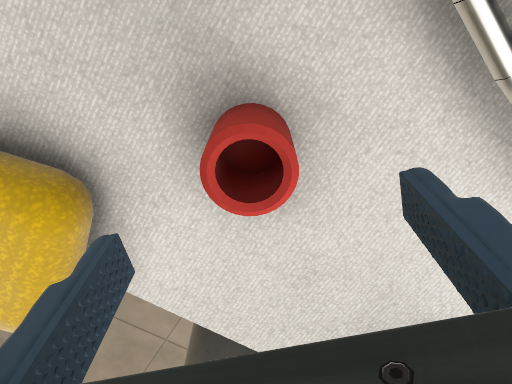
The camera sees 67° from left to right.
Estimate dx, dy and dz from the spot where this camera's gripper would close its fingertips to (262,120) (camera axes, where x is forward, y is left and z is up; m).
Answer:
(0.046, -0.002, 0.050)

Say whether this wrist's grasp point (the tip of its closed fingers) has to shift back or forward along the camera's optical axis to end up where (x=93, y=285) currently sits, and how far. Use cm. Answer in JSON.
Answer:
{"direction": "back", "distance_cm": 2.5}

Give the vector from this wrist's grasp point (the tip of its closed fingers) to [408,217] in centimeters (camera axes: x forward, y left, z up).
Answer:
(-1.2, -5.5, 0.4)

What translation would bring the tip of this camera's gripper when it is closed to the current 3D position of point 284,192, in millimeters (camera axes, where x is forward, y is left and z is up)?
(50, -14, 13)

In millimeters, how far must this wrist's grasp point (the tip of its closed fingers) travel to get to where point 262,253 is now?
132

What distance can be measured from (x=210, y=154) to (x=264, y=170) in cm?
5.9

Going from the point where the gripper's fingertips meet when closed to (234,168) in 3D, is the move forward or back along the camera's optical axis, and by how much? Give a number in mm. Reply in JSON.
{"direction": "forward", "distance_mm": 92}

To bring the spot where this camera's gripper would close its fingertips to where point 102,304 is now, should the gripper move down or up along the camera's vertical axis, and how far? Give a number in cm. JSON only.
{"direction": "down", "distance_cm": 2.5}

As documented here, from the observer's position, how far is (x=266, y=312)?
303 mm

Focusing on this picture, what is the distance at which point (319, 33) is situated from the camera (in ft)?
0.717

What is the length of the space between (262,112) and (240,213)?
0.058 meters

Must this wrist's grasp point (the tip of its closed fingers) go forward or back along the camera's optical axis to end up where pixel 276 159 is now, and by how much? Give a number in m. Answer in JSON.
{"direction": "forward", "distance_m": 0.089}

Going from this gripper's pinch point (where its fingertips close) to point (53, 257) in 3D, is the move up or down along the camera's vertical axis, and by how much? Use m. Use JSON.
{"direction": "down", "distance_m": 0.025}

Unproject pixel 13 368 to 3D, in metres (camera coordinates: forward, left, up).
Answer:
(0.094, 0.059, -0.043)

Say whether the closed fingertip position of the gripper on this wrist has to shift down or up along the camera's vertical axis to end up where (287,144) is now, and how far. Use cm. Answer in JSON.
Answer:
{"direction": "up", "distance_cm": 3.7}

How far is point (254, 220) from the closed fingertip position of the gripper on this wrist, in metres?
0.117

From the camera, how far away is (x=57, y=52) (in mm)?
224

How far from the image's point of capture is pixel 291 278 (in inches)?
11.38

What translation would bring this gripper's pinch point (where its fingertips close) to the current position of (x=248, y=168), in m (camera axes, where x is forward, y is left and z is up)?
(0.092, 0.006, 0.028)

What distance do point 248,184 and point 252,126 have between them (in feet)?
0.165
